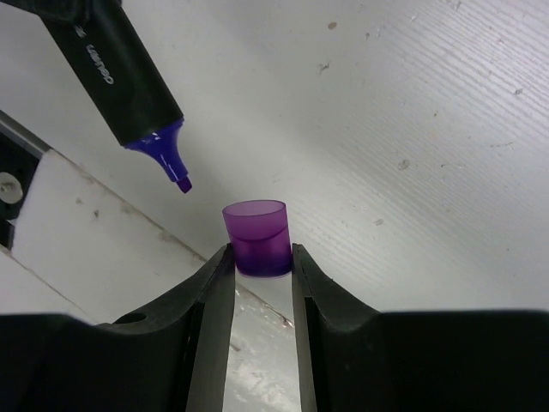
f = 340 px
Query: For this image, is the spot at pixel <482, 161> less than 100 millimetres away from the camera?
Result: no
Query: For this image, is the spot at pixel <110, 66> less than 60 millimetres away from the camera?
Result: no
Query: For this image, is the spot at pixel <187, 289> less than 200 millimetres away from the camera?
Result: yes
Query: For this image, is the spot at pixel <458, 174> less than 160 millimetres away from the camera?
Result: no
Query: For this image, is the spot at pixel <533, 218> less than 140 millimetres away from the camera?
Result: no
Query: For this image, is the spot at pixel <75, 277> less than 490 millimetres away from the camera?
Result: yes
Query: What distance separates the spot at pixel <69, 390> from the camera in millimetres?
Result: 35 millimetres
